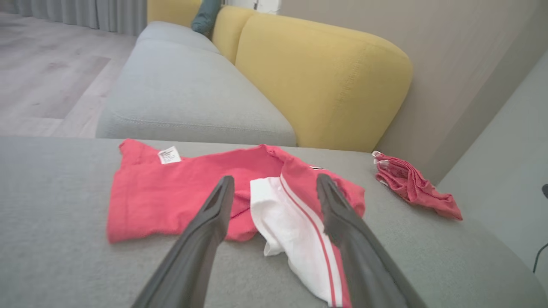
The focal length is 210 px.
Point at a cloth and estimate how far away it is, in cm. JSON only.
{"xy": [398, 174], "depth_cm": 46.7}
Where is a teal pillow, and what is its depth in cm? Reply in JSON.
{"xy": [198, 25], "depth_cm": 200.7}
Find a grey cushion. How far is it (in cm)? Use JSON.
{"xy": [183, 99], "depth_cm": 59.7}
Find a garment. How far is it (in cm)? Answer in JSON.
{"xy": [160, 191], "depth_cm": 25.6}
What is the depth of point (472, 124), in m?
0.673
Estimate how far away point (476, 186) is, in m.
0.775
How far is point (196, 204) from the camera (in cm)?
25.1
